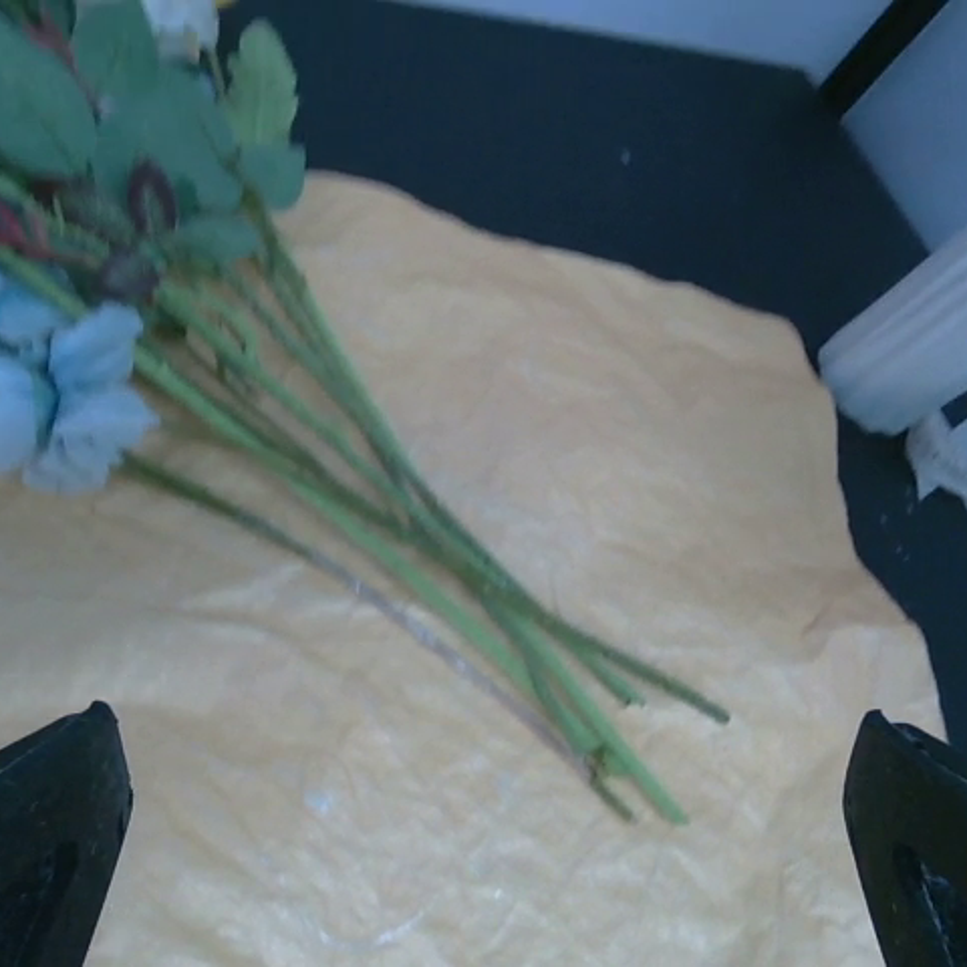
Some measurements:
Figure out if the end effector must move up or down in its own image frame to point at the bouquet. Nudge it up.
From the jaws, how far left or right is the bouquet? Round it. Approximately 16 centimetres to the left.
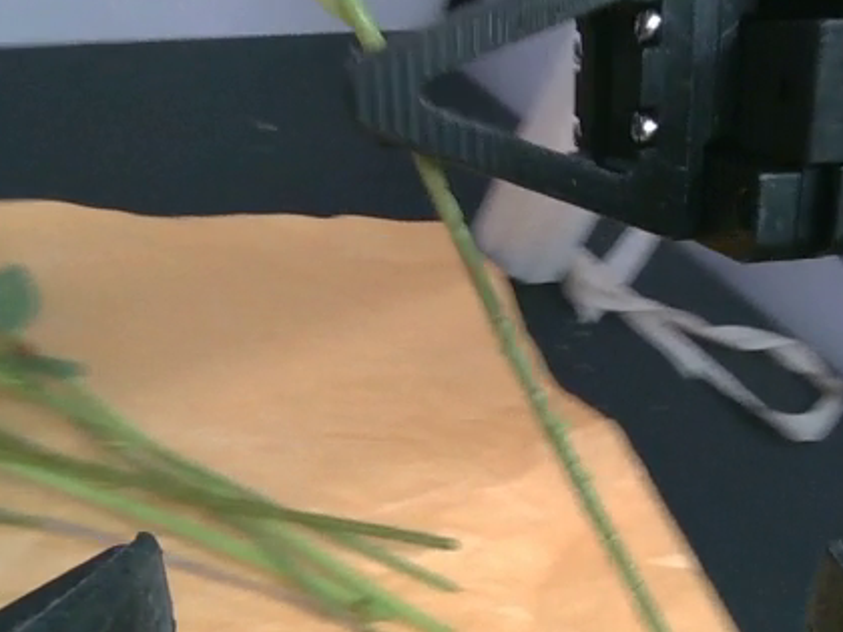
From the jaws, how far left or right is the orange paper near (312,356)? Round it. Approximately 11 centimetres to the left.
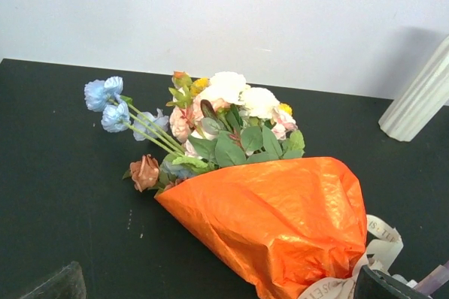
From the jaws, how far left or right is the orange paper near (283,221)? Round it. Approximately 7 centimetres to the right.
